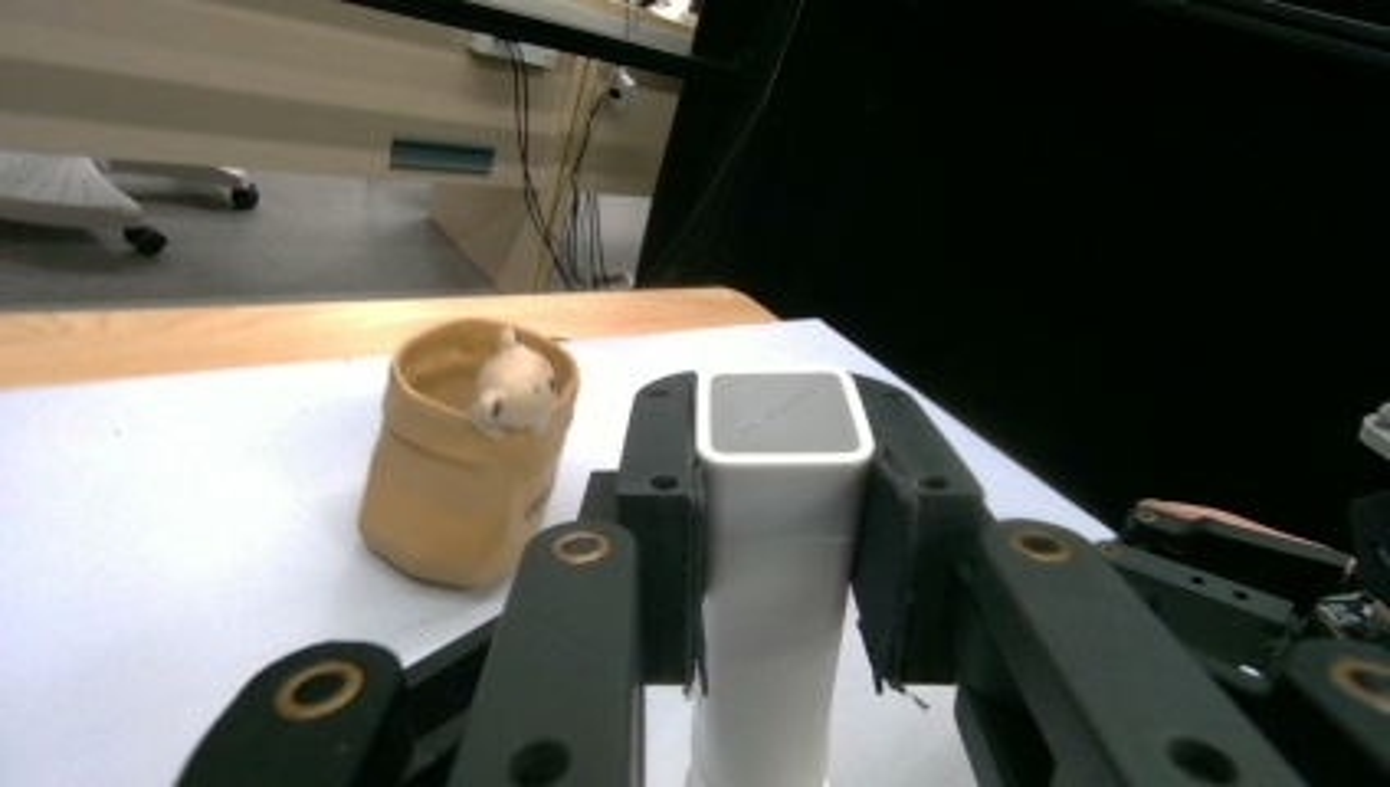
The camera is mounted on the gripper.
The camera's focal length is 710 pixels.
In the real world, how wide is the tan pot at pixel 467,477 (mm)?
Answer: 63 millimeters
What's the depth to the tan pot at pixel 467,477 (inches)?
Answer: 9.7 inches
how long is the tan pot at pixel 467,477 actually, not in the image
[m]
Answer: 0.107 meters
